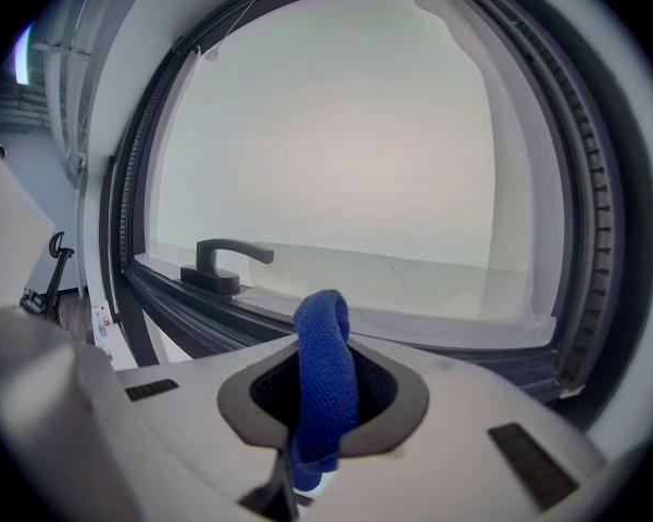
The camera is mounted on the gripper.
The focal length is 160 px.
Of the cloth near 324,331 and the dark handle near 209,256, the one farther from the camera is the dark handle.
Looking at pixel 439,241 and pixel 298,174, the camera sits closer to pixel 439,241.
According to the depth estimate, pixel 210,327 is 5.4 inches from the camera.
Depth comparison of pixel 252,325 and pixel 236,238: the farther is pixel 236,238.
